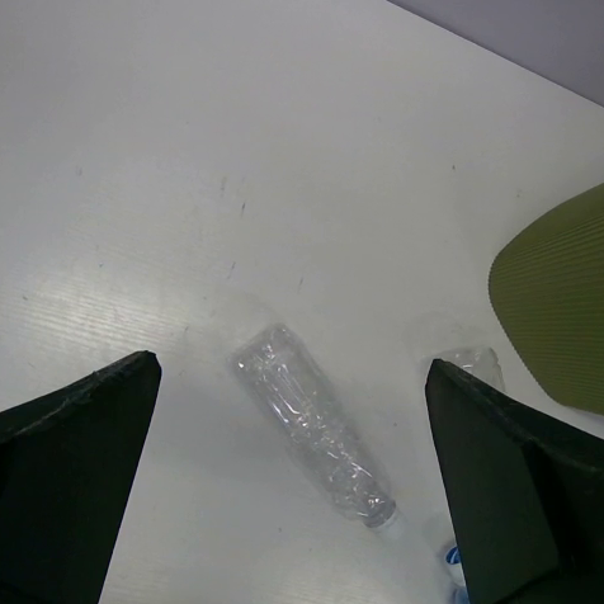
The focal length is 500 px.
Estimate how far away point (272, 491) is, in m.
0.440
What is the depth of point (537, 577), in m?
0.077
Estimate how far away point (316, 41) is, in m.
0.489
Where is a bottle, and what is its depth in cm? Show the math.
Position in the image: (275, 368)
Edge pixels: (254, 338), (386, 527)
Apparent size = sqrt((386 - 254)**2 + (527 - 338)**2) = 231 px
True size ~ 19.7 cm
Depth = focal length * true size / apparent size = 500 * 19.7 / 231 = 42.6 cm
